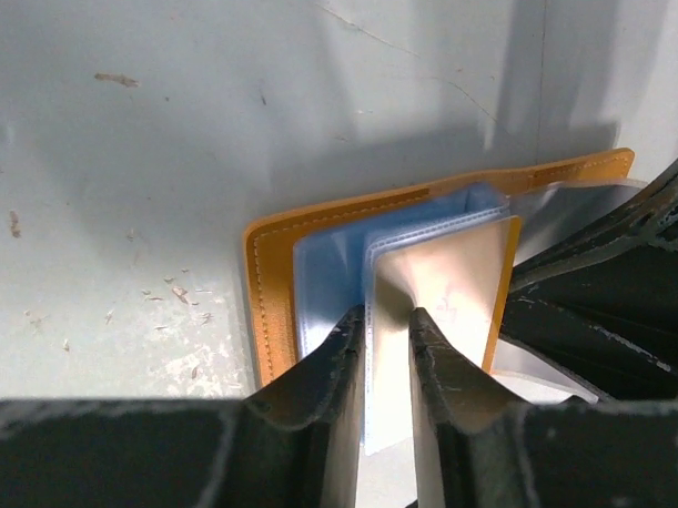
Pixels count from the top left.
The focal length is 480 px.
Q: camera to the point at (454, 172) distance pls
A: 6.1in
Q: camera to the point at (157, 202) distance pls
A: 4.6in
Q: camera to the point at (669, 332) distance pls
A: 5.2in
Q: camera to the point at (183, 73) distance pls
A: 4.2in
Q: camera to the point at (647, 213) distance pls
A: 4.9in
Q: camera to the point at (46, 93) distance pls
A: 3.9in
